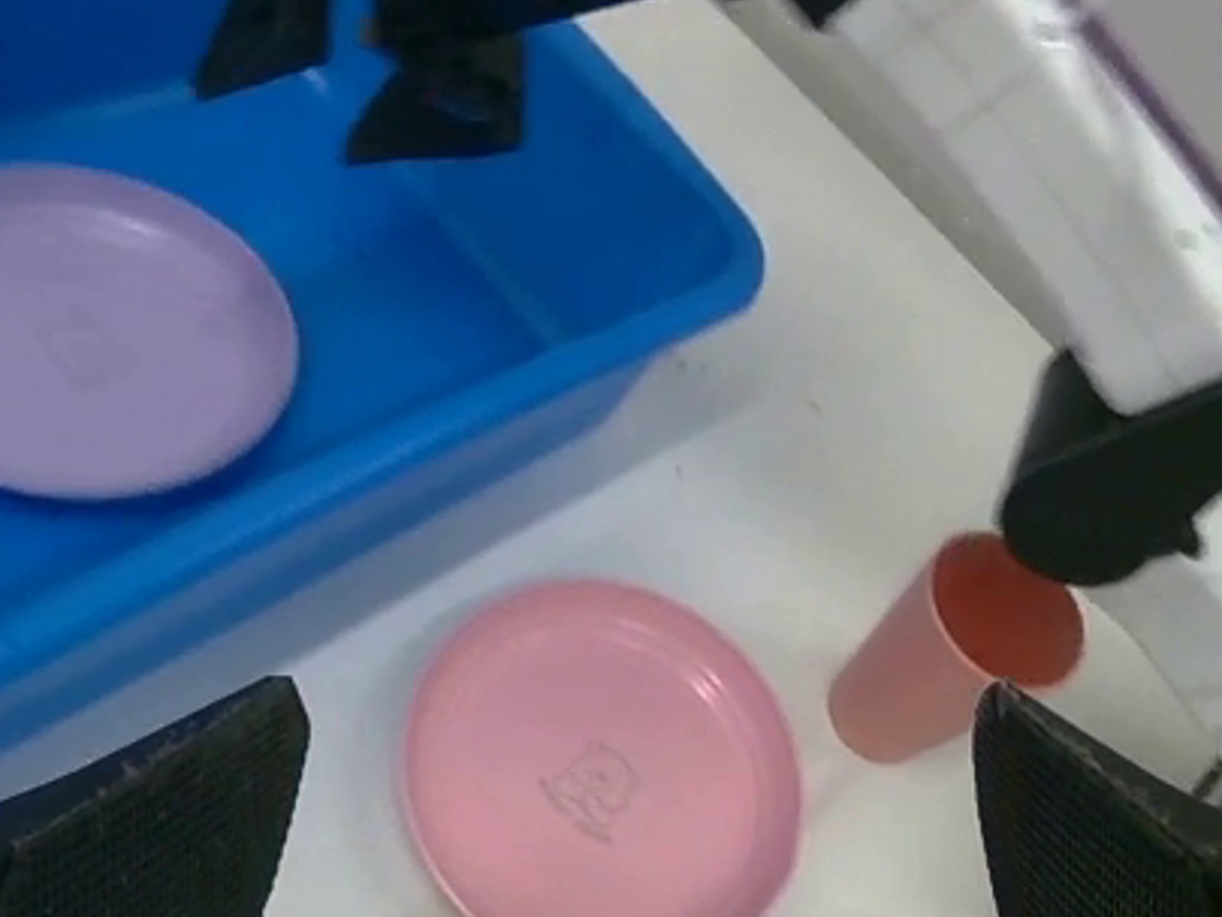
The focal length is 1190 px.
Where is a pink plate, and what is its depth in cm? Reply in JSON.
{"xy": [601, 764], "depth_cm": 57.7}
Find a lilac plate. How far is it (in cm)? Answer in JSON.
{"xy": [58, 330], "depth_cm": 57.4}
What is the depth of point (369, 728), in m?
0.548
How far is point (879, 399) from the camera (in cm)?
78.6
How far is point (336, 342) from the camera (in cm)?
64.3
